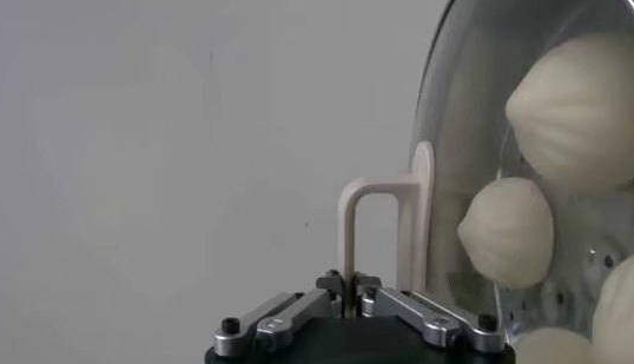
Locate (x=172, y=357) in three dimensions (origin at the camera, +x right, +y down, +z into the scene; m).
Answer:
(-0.210, 0.255, 0.560)

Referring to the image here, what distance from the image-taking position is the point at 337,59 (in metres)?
0.507

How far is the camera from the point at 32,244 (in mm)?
525

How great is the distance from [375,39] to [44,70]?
0.424m

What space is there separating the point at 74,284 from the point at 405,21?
57.1 centimetres

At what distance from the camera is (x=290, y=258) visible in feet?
1.783

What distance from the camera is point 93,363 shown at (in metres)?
0.557

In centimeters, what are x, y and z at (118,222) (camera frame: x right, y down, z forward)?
(-26.9, 5.4, 52.8)

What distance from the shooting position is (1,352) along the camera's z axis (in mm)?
545

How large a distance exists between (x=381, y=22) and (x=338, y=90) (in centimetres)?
10.1

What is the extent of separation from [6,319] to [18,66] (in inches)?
13.51

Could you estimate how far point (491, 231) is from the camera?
0.851 feet

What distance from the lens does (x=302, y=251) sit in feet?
1.781

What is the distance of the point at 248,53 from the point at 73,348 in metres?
0.480

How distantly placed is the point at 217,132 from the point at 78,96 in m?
0.182

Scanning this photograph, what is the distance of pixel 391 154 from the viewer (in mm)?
524

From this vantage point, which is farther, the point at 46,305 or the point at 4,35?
the point at 46,305

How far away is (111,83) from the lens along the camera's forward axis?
50.3cm

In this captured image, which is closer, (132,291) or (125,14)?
(125,14)

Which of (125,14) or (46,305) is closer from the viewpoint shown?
(125,14)

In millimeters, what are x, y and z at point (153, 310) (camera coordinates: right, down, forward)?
(-231, 182, 549)
